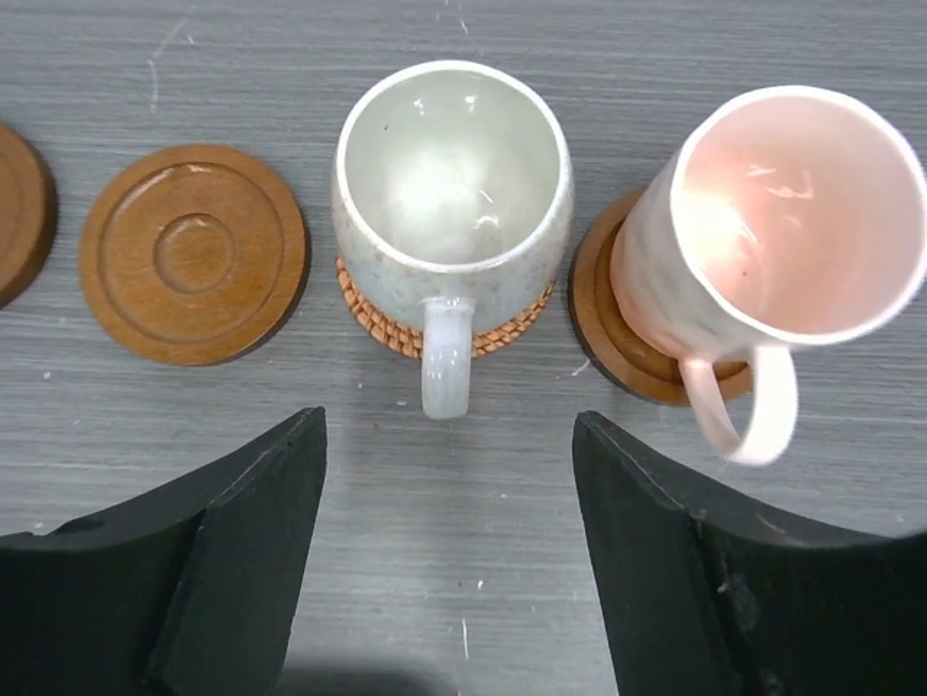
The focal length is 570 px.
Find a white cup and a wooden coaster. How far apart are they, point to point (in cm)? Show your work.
White cup: pixel (452, 177), depth ~ 23.3 cm
Wooden coaster: pixel (194, 245), depth ~ 27.7 cm
Difference in the image plane ~ 12.8 cm
Depth difference = 27.7 - 23.3 = 4.4 cm
Distance = sqrt(difference in the image plane**2 + depth difference**2) = sqrt(12.8**2 + 4.4**2) = 13.5 cm
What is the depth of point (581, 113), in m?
0.29
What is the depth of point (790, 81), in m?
0.29
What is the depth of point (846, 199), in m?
0.20
